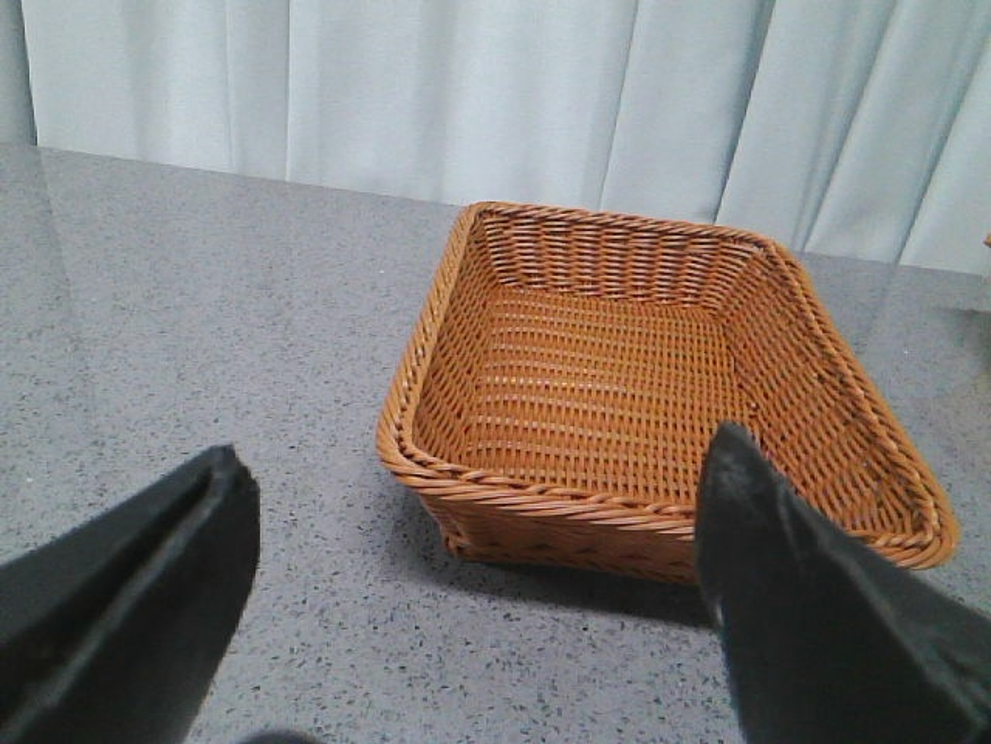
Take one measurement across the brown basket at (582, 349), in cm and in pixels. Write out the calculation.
Physical size: about 24.5 cm
Edge pixels: (398, 370), (899, 425)
Size in the image = sqrt((899 - 398)^2 + (425 - 370)^2) = 504 px
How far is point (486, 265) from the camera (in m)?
0.571
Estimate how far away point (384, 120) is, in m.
0.735
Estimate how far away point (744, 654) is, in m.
0.095
